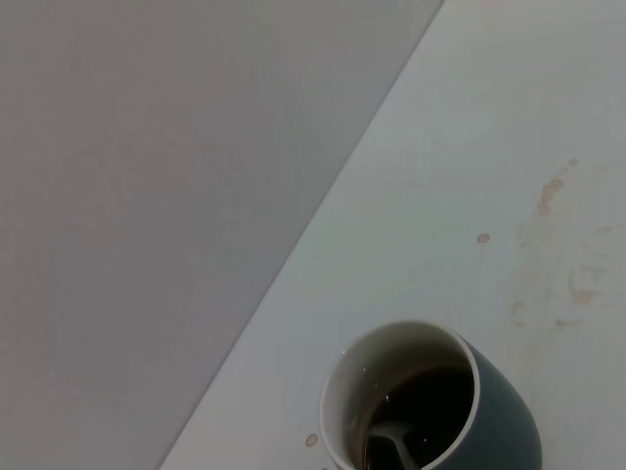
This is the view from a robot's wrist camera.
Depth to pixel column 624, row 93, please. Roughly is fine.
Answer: That's 44 cm.
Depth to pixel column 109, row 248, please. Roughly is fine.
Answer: That's 40 cm.
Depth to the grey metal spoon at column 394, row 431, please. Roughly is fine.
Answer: That's 33 cm.
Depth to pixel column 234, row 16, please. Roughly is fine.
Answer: That's 45 cm.
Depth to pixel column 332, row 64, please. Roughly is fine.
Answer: That's 54 cm.
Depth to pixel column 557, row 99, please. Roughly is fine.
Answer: That's 47 cm.
